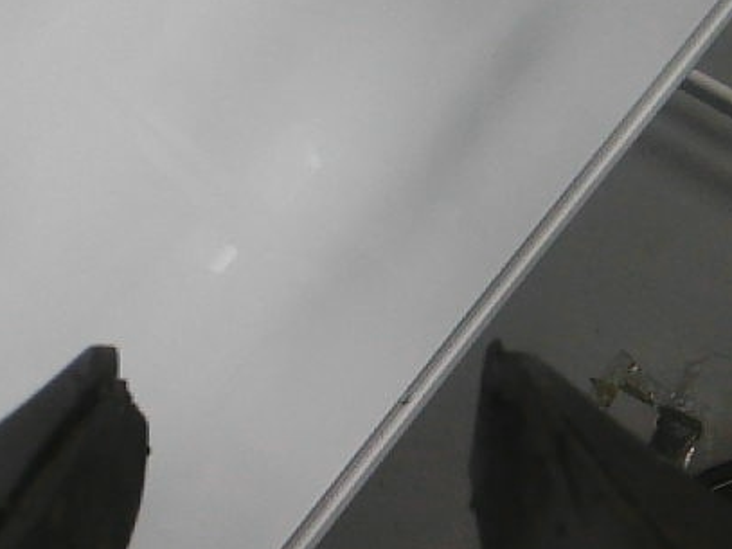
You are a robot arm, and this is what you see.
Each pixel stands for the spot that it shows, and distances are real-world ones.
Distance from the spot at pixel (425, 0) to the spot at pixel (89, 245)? 0.177 m.
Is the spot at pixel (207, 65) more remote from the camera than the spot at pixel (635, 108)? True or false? False.
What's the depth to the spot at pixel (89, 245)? 0.327 m.
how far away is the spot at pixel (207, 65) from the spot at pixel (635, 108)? 0.265 m.
